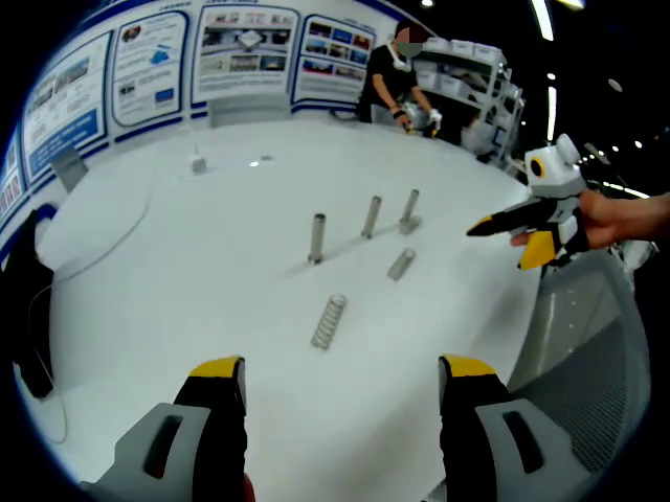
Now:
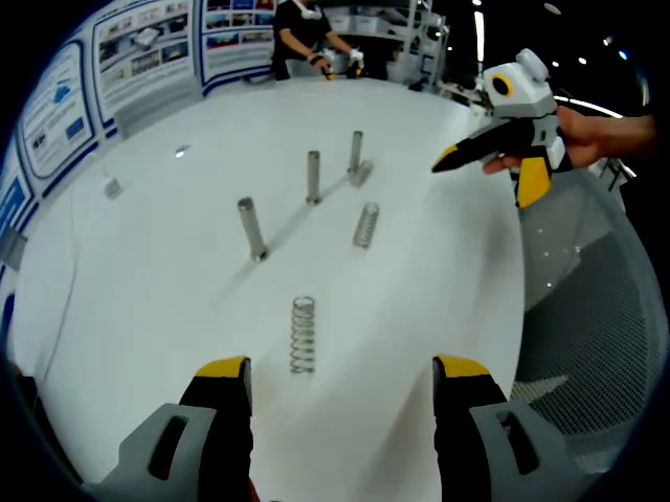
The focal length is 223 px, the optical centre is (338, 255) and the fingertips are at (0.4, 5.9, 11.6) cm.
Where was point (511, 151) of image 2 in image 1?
[537, 227]
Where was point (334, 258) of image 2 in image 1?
[369, 281]
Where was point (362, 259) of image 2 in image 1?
[390, 288]
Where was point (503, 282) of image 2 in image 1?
[500, 343]
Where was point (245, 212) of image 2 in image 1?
[318, 224]
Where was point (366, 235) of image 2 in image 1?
[399, 272]
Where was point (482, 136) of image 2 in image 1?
[514, 211]
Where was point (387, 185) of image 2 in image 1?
[429, 240]
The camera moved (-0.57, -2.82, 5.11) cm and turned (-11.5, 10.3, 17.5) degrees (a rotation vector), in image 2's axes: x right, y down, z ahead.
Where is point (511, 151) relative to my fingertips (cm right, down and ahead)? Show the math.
Same point in image 1: (537, 227)
Lens distortion: too large to triangulate
Depth by eye ~ 17.3 cm
Right of the camera ~ 19.5 cm
Down from the camera ~ -11.8 cm
From the fingertips = (right, down, depth) - fingertips = (19.5, -11.8, 17.3) - (0.4, 5.9, 11.6) = (19.1, -17.7, 5.7) cm
Is that point where the fingertips would close? no
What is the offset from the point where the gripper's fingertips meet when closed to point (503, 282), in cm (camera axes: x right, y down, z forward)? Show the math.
Same point in image 1: (500, 343)
Lens distortion: too large to triangulate
Depth by eye ~ 18.3 cm
Right of the camera ~ 17.0 cm
Down from the camera ~ 2.8 cm
From the fingertips = (right, down, depth) - fingertips = (17.0, 2.8, 18.3) - (0.4, 5.9, 11.6) = (16.6, -3.1, 6.7) cm
Is that point where the fingertips would close? no
